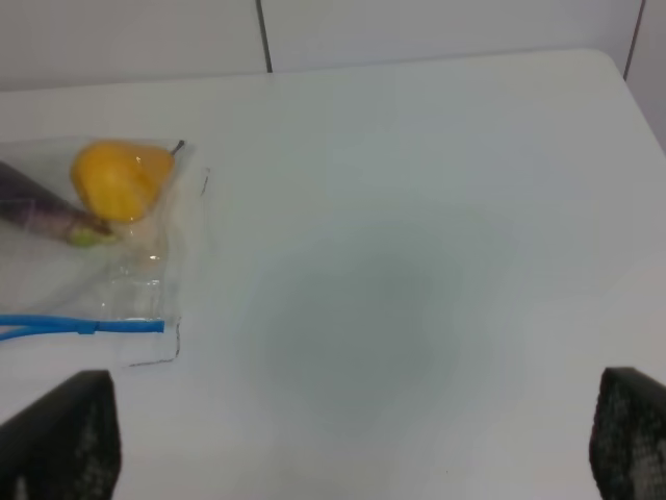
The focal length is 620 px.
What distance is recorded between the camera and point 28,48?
0.72 meters

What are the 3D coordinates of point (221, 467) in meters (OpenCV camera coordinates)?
(-0.069, 0.134, 0.398)

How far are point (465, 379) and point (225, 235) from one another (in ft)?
0.78

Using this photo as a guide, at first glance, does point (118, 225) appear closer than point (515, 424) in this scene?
No

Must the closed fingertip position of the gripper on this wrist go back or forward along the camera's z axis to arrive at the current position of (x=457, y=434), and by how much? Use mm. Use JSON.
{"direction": "forward", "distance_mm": 277}

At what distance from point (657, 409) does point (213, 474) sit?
1.120 ft

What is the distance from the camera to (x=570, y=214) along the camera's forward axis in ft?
1.70

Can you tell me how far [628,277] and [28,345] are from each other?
0.45m

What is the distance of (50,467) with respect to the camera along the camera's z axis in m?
0.10

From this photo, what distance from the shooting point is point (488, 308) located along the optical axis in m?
0.46

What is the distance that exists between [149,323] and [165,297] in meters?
0.05

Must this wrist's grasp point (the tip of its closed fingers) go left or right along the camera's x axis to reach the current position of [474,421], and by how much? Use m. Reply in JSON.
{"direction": "right", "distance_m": 0.087}

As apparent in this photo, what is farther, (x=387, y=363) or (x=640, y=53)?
(x=640, y=53)

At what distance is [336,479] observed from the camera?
38.5cm

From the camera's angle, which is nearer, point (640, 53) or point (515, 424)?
point (515, 424)

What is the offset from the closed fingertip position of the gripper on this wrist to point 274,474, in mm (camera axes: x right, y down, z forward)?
(-40, 106, 272)

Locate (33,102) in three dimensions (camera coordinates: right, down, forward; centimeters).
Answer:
(-33.6, -17.1, 71.7)

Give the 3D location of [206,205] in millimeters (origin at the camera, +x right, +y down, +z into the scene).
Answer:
(-112, -44, 568)

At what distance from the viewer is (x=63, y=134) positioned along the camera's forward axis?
66.7cm

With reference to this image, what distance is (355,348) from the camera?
0.45m

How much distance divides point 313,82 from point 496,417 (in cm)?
42.8

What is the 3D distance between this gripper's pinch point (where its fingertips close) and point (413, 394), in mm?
310

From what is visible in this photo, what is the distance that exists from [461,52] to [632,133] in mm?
209

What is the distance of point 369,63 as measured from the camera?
0.71 m

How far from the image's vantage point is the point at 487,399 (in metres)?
0.41
